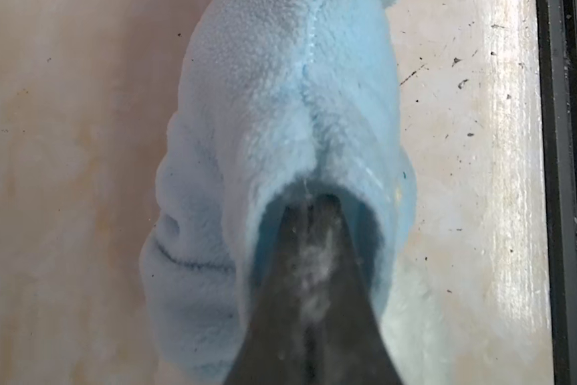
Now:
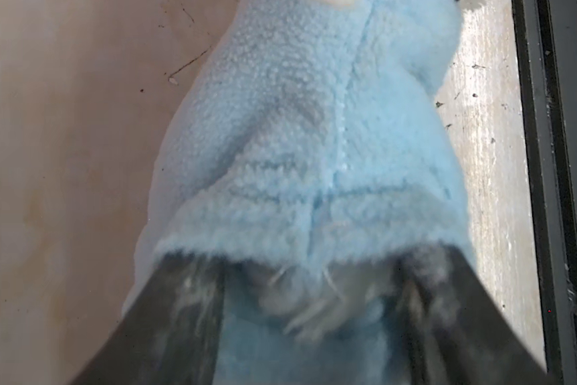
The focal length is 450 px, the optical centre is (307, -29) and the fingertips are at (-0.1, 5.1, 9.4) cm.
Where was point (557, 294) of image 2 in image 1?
[565, 245]
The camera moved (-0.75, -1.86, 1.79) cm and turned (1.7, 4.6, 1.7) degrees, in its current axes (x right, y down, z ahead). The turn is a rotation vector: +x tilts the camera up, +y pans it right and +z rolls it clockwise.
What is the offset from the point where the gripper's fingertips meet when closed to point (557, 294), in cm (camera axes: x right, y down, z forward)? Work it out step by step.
In image 1: (565, 245)
Lens distortion: small
Without the rotation = (565, 245) rotated by (-1.7, -4.6, -1.7) degrees = (531, 244)
Disparity in y = 244 - 294 = -50 px
Pixels from centre = 244 - (-29) = 273 px
Depth = (focal length × move down - pixels from centre × move ahead) / disparity = (450 × (-1.86) - 273 × 1.79) / (-50) = (-837 - 488.67) / (-50) = -1325.67 / (-50) = 26.5 cm
Right of the camera ≈ 14.7 cm
Down from the camera ≈ 17.8 cm
From the fingertips = (right, down, depth) - fingertips = (14.7, 17.8, 26.5) - (-0.1, 5.1, 9.4) = (14.8, 12.7, 17.1) cm
Is that point where the fingertips would close? no
